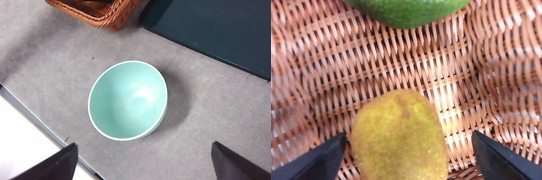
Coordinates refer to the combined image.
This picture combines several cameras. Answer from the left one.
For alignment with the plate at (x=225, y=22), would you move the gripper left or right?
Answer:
Right, judging by the image.
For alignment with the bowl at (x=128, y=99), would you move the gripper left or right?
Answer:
Left, judging by the image.
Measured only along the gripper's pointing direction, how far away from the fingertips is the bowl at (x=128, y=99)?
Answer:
24.4 cm in the pointing direction.
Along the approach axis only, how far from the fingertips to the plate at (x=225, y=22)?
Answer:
28.6 cm.
